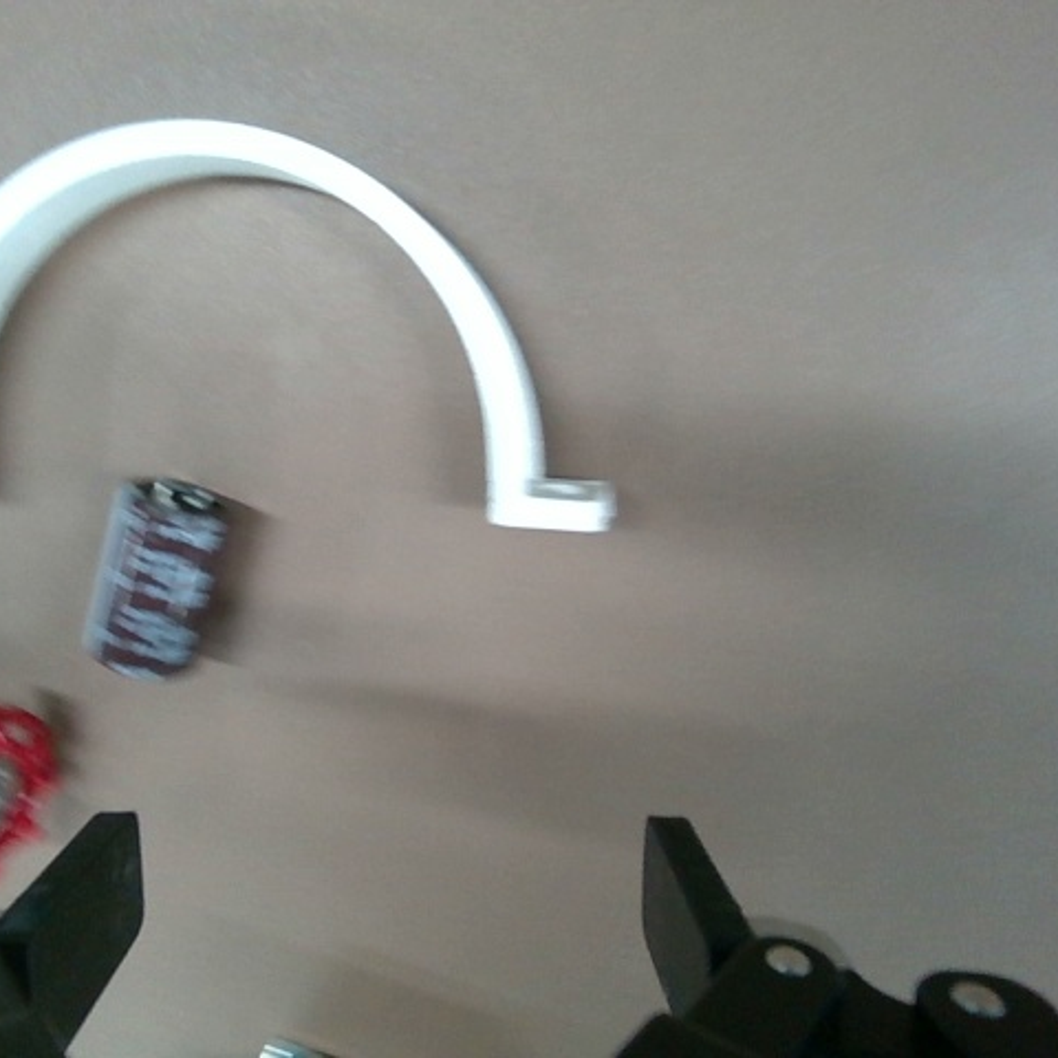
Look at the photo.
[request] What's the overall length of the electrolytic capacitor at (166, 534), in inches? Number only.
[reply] 2.0
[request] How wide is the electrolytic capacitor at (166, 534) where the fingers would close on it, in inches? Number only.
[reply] 1.1
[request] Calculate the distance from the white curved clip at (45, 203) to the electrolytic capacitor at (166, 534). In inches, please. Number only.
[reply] 3.3
